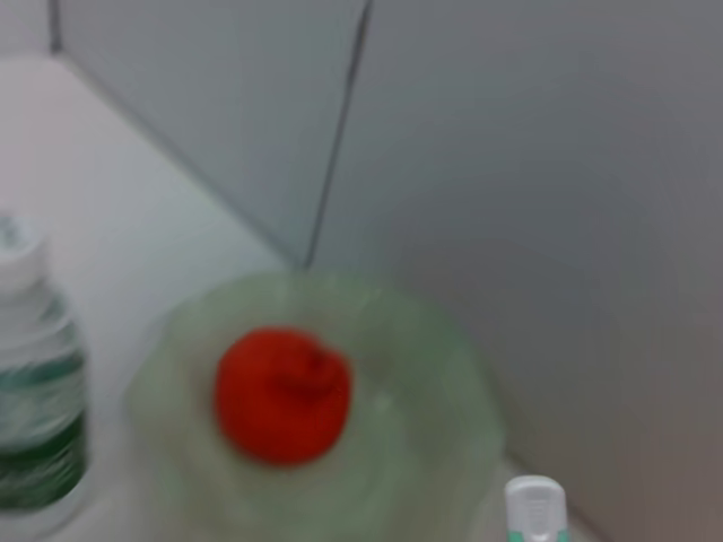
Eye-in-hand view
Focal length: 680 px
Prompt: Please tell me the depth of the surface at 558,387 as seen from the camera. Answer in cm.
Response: 42

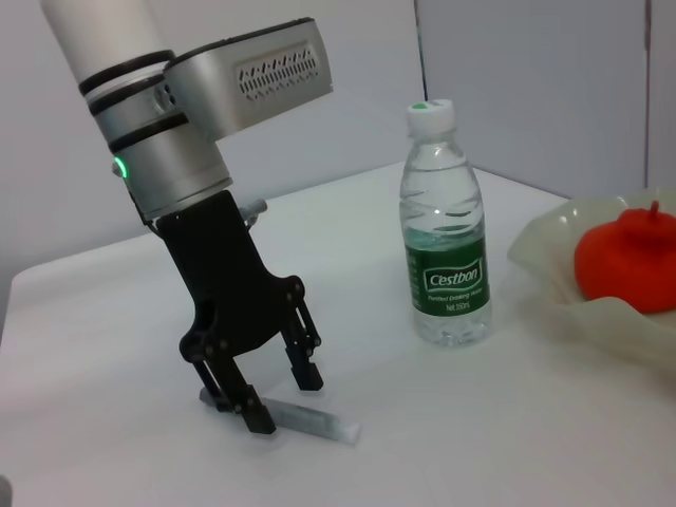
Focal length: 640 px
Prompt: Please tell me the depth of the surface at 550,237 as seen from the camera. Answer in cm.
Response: 53

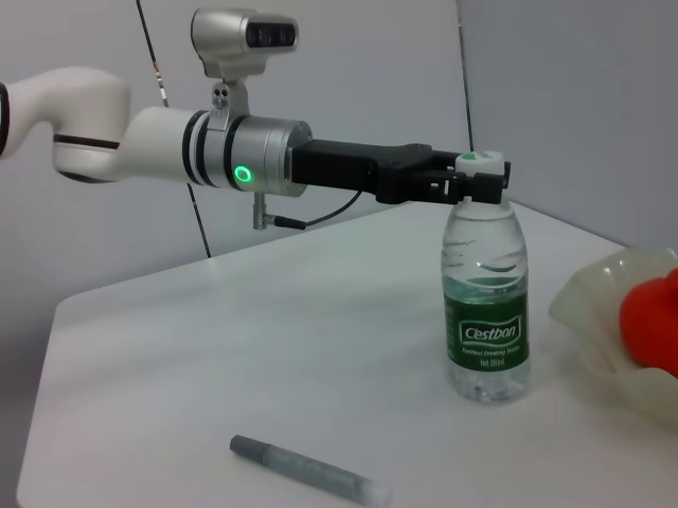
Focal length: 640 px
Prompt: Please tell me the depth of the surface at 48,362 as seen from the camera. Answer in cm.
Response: 66

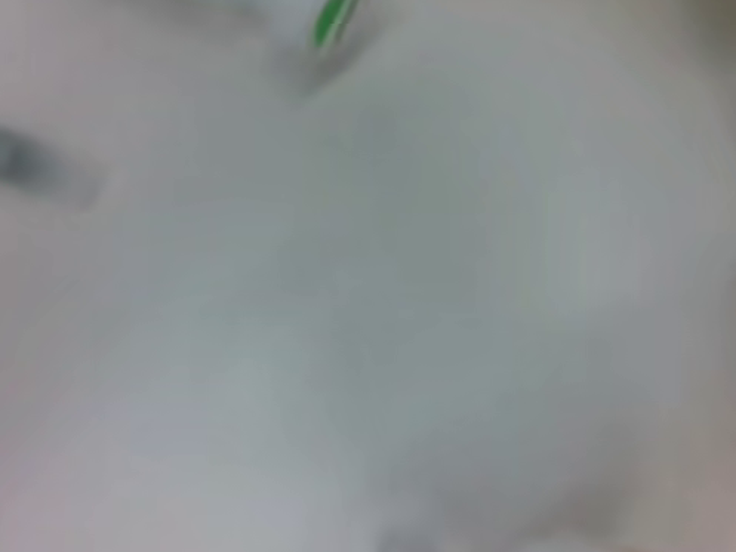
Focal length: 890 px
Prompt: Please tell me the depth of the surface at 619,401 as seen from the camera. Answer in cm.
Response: 25

